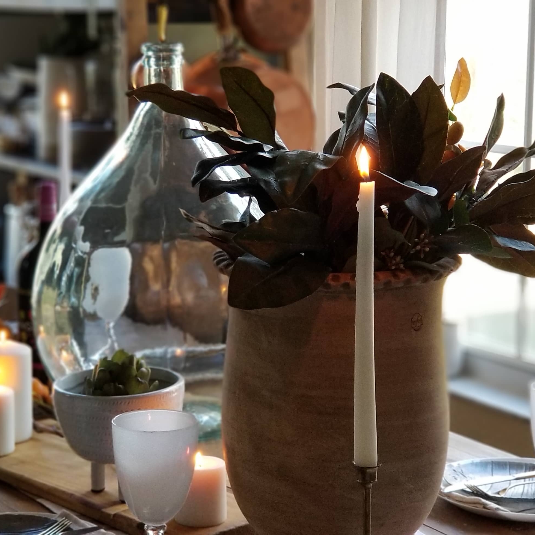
Query: Looking at this photo, is the green foliage sprig near x=403, y=174 or the clear glass demijohn bottle farther from where the picture was taken?
A. the clear glass demijohn bottle
B. the green foliage sprig
Result: A.
